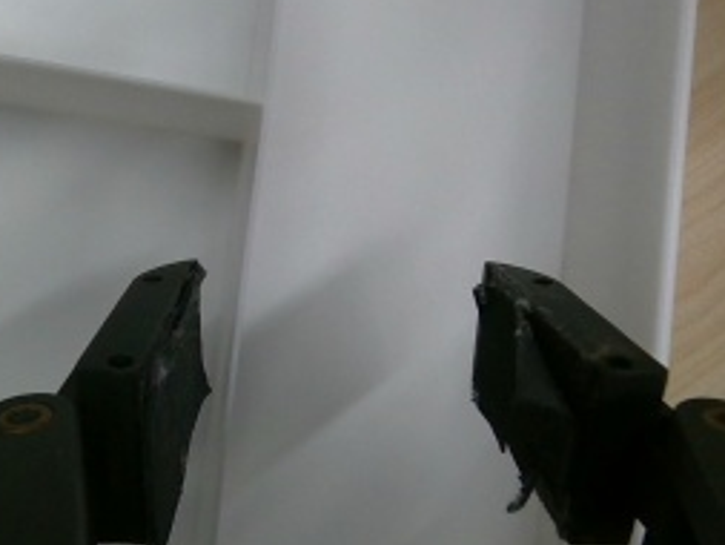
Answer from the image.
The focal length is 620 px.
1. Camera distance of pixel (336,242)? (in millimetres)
roughly 133 millimeters
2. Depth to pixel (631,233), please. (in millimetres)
roughly 133 millimeters
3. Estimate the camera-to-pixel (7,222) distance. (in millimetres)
roughly 113 millimeters
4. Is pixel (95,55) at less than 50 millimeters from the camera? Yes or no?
no
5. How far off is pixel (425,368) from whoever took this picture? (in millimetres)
roughly 138 millimeters
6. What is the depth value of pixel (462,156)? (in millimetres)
roughly 143 millimeters
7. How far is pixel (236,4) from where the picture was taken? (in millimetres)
roughly 129 millimeters
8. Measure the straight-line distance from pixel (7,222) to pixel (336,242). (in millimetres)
roughly 66 millimeters
